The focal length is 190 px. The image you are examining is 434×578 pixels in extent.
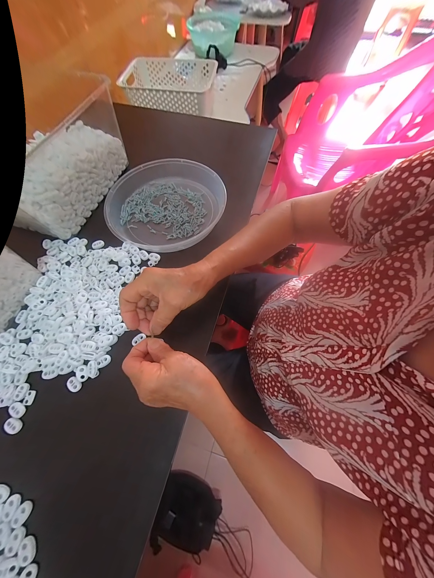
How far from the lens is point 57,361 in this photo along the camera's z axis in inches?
11.05

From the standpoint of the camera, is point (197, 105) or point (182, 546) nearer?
point (197, 105)

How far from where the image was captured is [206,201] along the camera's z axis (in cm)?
40.8

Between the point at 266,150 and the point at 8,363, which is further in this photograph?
the point at 266,150

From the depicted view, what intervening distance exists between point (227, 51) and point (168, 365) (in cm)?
140.9

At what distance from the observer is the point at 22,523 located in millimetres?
218

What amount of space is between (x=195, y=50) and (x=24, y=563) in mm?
1680

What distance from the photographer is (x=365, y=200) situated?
0.659ft

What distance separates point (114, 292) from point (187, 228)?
0.603ft

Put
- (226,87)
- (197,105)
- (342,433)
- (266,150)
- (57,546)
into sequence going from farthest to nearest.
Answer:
(226,87), (197,105), (266,150), (57,546), (342,433)

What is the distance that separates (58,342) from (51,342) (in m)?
0.013

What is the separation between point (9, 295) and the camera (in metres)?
0.298

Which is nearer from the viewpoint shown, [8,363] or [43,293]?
[8,363]

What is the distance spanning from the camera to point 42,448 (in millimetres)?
249

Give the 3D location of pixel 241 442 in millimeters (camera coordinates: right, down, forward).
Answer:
(26, 165, 202)

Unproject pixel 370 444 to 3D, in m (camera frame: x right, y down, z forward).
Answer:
(0.137, 0.139, 0.168)

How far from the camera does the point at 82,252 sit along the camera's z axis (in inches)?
14.28

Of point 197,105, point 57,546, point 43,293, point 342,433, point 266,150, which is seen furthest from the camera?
point 197,105

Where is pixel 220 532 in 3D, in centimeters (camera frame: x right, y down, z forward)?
(1.5, 95.0, 73.3)

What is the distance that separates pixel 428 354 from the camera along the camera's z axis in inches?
5.41

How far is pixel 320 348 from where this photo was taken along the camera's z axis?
0.225 m

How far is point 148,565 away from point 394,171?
1.329 m

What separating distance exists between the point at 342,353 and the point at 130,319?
0.802 ft
